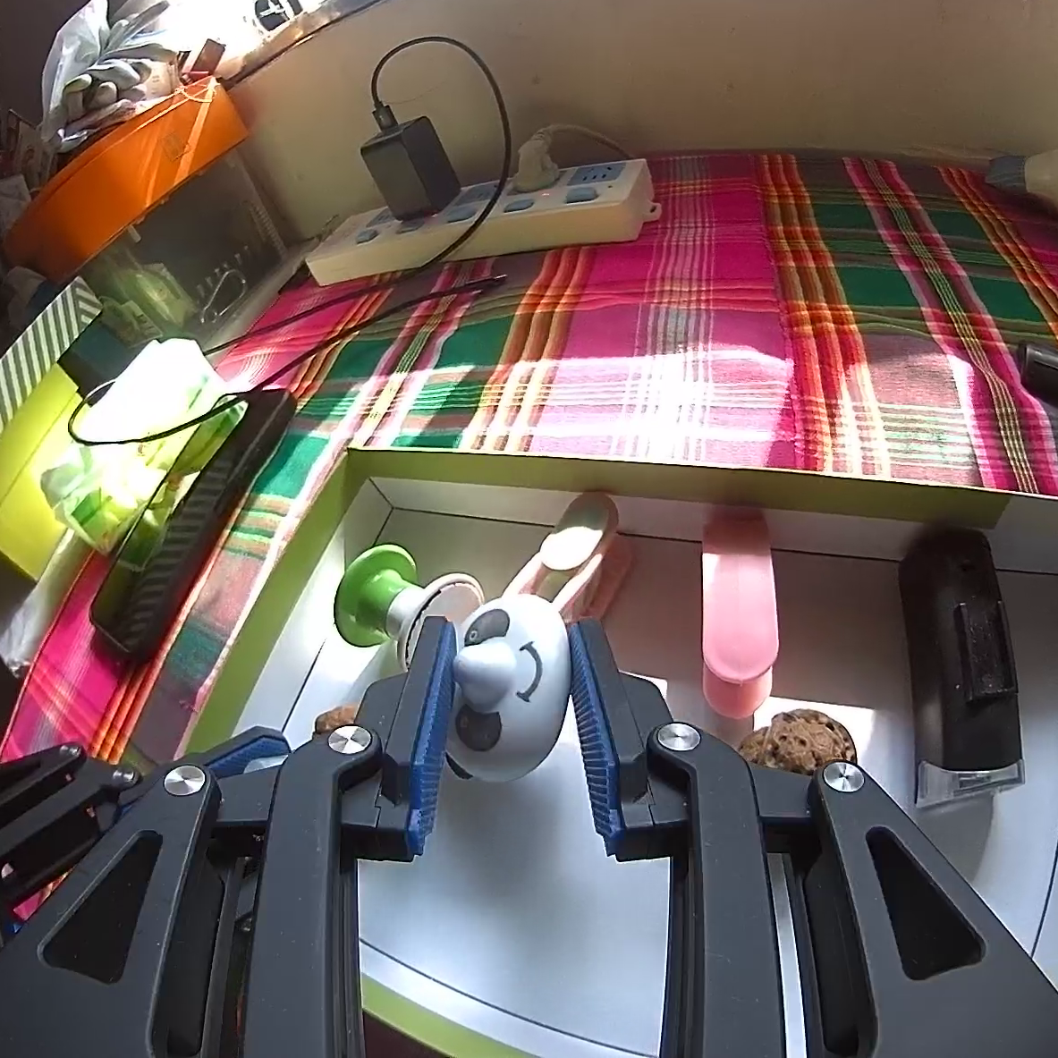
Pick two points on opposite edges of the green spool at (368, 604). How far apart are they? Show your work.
Real size ≈ 3.2 cm
Endpoints: (350, 643), (396, 546)
Apparent size = √((396 − 350)² + (643 − 546)²) = 107 px
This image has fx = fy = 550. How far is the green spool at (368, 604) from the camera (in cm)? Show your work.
Depth = focal length × real size ÷ apparent size = 550 × 3.2 ÷ 107 = 16.4 cm
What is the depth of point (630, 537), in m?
0.163
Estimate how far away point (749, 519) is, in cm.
13.1
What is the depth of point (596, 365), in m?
0.220
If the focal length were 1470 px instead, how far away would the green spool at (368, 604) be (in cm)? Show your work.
Depth = focal length × real size ÷ apparent size = 1470 × 3.2 ÷ 107 = 44.0 cm
